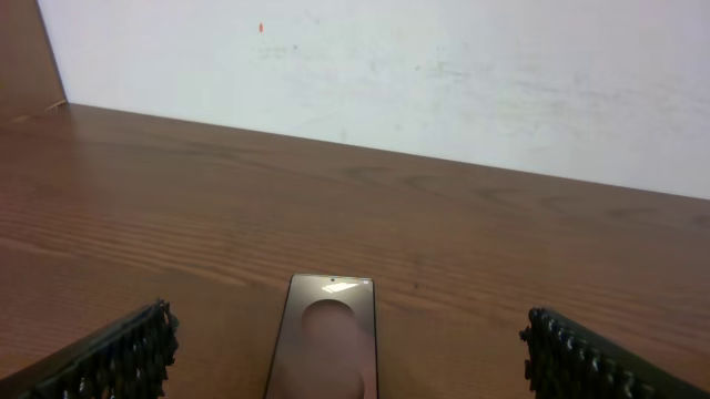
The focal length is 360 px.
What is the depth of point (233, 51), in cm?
55.8
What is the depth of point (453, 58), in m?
0.538
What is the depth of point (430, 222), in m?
0.447
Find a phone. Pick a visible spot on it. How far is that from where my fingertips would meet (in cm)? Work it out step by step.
Where the fingertips would meet: at (354, 327), depth ≈ 9.5 cm
Phone: at (324, 361), depth ≈ 26.8 cm
Ahead = object depth − fingertip depth = 26.8 − 9.5 = 17.3 cm
Right of the fingertips ≈ -2.4 cm
Down from the fingertips ≈ 8.7 cm
Straight-line distance = √(ahead² + right² + down²) = √(17.3² + (-2.4)² + 8.7²) = 19.5 cm
